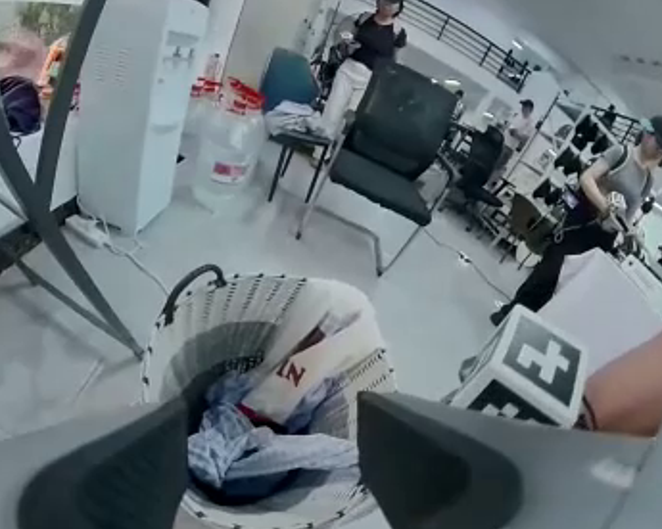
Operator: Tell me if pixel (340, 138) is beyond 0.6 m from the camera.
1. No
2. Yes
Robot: 2
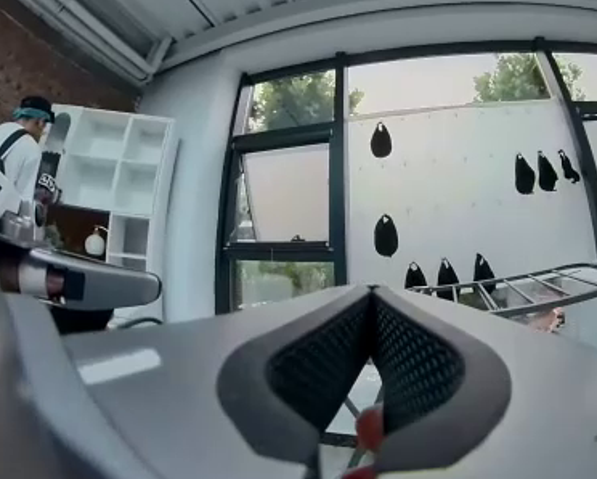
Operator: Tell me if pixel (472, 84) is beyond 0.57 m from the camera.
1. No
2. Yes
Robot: 2
